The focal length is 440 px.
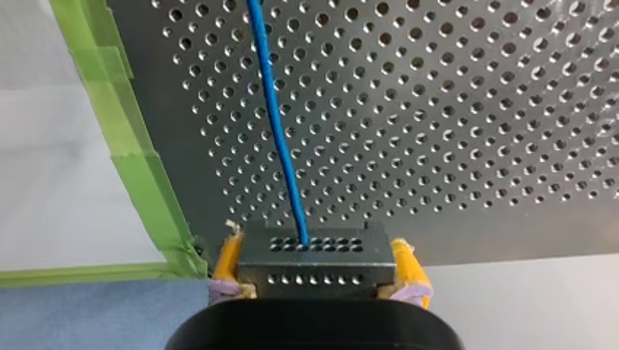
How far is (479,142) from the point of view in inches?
13.31

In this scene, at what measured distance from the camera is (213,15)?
0.304 metres

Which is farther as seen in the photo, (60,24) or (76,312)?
(76,312)

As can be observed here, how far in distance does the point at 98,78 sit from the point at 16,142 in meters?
0.116

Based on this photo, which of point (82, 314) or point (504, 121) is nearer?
point (504, 121)

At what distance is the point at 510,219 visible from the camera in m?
0.376

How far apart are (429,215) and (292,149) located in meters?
0.133

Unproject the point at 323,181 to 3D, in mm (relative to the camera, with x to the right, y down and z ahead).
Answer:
(10, -5, 373)

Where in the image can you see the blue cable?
(273,110)

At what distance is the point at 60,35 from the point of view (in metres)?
0.326

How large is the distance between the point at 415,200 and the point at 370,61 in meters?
0.128

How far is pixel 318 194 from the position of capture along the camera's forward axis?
38.1 cm

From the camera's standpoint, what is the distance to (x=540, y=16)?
0.286 meters

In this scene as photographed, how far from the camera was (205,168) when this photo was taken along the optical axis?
1.238ft

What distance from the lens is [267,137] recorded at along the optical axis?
1.169 ft

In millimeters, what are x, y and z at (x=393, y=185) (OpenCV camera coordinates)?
(69, -1, 369)

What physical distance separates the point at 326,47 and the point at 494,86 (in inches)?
4.81

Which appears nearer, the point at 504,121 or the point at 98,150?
the point at 504,121

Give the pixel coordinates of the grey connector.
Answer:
[321,277]
